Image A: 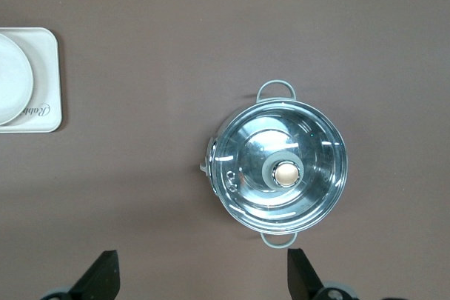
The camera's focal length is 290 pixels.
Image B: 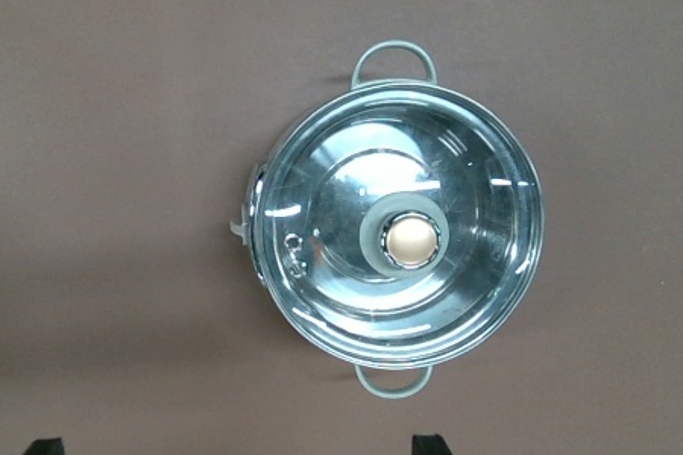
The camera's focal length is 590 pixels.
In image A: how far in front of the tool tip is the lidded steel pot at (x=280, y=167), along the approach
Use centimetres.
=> Something like 29.4 cm.
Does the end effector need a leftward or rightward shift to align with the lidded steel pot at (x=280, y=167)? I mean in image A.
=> Should be right.
